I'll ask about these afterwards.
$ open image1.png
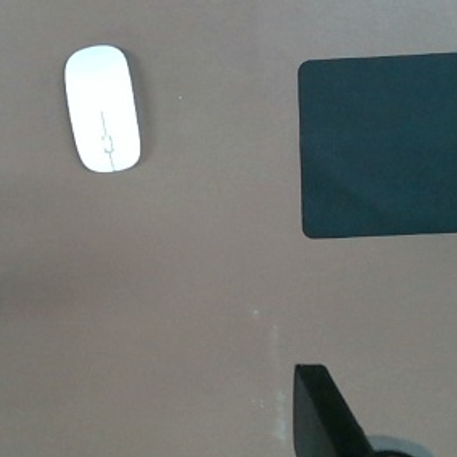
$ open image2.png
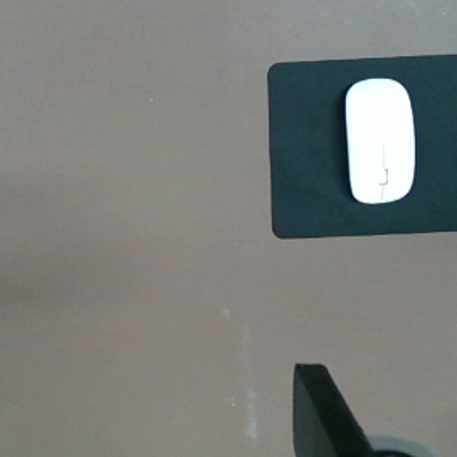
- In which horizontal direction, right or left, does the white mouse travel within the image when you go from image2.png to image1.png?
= left
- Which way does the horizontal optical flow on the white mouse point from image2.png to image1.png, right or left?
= left
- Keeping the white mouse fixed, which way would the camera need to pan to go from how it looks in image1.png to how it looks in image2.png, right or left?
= left
